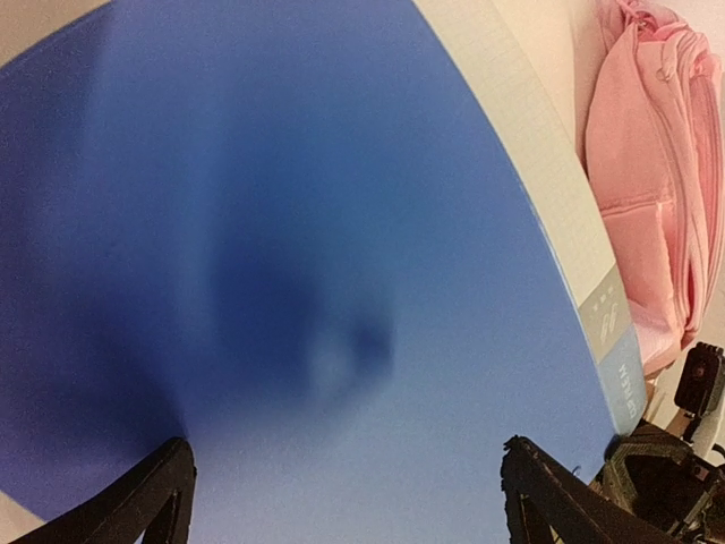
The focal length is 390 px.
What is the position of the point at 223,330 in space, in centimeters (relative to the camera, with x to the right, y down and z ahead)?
(-3.5, 1.8, 10.0)

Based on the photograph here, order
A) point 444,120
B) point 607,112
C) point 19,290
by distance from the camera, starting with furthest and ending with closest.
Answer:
point 607,112
point 444,120
point 19,290

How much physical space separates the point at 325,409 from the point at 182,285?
0.189 feet

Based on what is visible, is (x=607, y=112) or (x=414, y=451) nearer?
(x=414, y=451)

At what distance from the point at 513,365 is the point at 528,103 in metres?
0.108

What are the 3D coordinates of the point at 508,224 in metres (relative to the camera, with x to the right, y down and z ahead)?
(0.059, -0.015, 0.138)

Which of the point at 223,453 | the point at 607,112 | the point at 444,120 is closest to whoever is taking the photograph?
the point at 223,453

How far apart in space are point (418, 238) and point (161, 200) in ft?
0.256

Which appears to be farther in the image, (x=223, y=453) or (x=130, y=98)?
(x=223, y=453)

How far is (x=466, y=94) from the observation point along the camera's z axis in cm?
12.7

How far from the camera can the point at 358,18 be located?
109 mm

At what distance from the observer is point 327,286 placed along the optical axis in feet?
0.367

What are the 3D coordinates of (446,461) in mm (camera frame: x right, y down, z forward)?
(37, 78, 137)

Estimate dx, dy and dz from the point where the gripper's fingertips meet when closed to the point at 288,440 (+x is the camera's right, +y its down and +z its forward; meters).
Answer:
(-0.020, 0.003, 0.017)

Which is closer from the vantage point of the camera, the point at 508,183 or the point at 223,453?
the point at 223,453

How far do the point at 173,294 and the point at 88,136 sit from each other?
0.046 meters

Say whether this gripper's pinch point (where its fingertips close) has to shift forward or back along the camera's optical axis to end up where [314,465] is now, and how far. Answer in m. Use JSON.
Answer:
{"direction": "forward", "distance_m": 0.022}

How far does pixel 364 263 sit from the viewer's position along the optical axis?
4.56 inches

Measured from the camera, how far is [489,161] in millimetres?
133

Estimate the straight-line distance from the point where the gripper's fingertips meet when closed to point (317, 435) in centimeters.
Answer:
2.4

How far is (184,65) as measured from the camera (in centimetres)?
8.6

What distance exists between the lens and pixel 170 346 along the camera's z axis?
0.093m

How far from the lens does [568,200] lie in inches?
5.86

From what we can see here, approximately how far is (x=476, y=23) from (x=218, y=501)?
7.68 inches

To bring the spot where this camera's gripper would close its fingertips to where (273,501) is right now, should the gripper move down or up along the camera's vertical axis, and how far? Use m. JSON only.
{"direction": "down", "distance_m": 0.027}

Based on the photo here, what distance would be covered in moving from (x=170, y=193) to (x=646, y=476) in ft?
1.059

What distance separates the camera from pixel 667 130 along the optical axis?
0.173 meters
